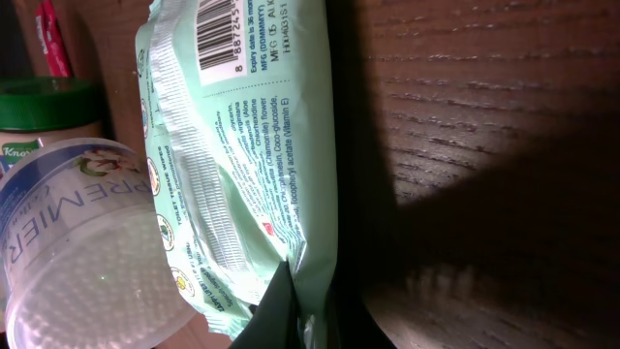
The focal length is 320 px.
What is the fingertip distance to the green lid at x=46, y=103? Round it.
8 inches.
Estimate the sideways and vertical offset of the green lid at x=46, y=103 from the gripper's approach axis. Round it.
7 inches left, then 1 inch up.
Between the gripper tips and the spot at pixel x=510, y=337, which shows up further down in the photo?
In the photo, the spot at pixel x=510, y=337 appears further down.
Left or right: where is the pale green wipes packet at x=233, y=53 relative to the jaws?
Left.
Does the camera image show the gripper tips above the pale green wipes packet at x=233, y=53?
No.
